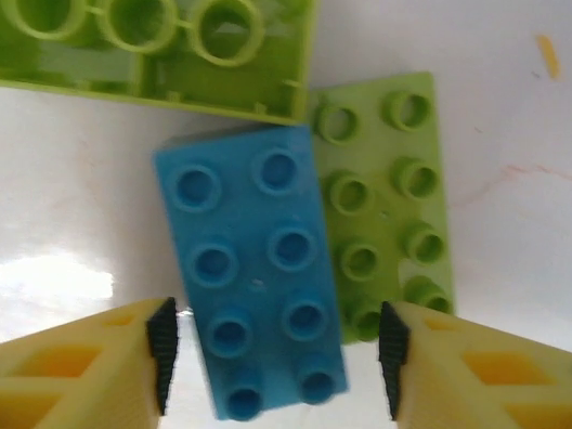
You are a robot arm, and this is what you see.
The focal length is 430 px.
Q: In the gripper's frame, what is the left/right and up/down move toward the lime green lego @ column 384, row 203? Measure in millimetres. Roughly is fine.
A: 24 right, 21 up
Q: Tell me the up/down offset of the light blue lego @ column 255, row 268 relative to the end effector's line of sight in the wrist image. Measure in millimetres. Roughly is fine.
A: 15 up
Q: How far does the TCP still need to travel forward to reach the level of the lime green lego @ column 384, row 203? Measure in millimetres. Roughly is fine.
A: 17
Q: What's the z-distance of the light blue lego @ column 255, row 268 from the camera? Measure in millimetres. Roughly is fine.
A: 87
